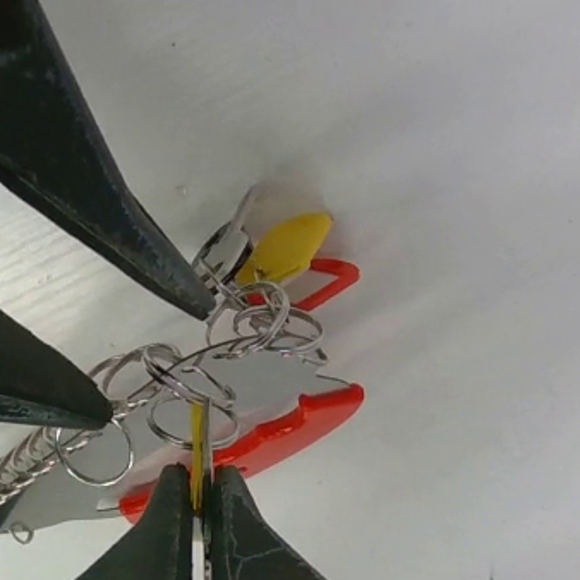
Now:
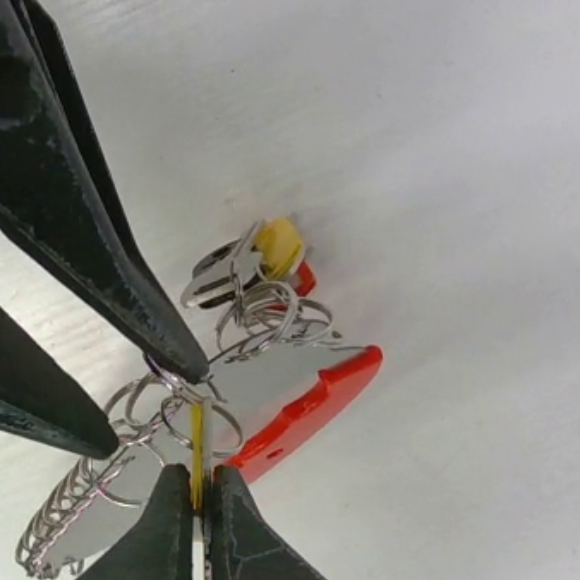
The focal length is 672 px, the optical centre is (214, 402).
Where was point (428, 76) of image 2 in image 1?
[387, 40]
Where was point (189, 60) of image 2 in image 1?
[124, 36]
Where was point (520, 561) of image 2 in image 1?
[491, 521]
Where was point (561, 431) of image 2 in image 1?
[531, 397]
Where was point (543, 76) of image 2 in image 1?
[510, 34]
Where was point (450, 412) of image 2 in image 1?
[419, 387]
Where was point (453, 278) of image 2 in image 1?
[420, 254]
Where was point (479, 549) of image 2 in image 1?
[451, 513]
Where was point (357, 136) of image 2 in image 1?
[313, 110]
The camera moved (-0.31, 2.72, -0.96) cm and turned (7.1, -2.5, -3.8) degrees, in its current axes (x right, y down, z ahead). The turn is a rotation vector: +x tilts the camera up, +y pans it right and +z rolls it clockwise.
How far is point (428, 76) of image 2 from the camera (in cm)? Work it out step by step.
Same point in image 1: (387, 40)
Lens distortion: small
With the camera's turn undone = (387, 40) rotated by (-7.1, 2.5, 3.8) degrees = (428, 150)
Disparity in y = 150 − 76 = 74 px
Pixels from centre = 150 − 402 = -252 px
Depth = (focal length × move down − pixels from centre × move ahead) / disparity = (672 × 2.72 − (-252) × (-0.96)) / 74 = (1827.84 − 241.92) / 74 = 1585.92 / 74 = 21.4 cm
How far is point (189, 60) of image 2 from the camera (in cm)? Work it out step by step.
Same point in image 1: (124, 36)
Lens distortion: small
With the camera's turn undone = (124, 36) rotated by (-7.1, 2.5, 3.8) degrees = (178, 135)
Disparity in y = 135 − 60 = 75 px
Pixels from centre = 135 − 402 = -267 px
Depth = (focal length × move down − pixels from centre × move ahead) / disparity = (672 × 2.72 − (-267) × (-0.96)) / 75 = (1827.84 − 256.32) / 75 = 1571.52 / 75 = 21.0 cm
